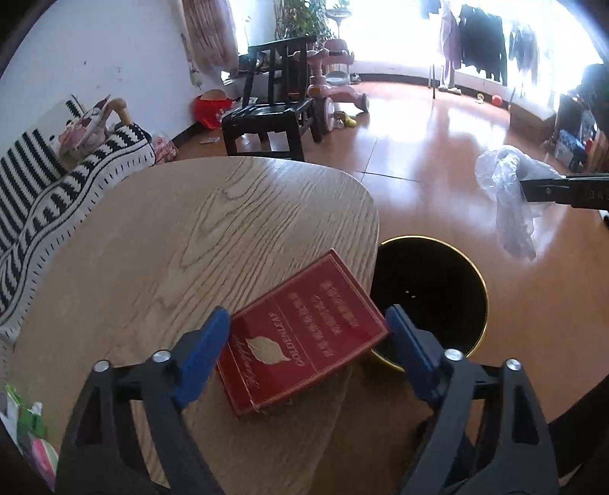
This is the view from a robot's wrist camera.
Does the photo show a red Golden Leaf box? yep
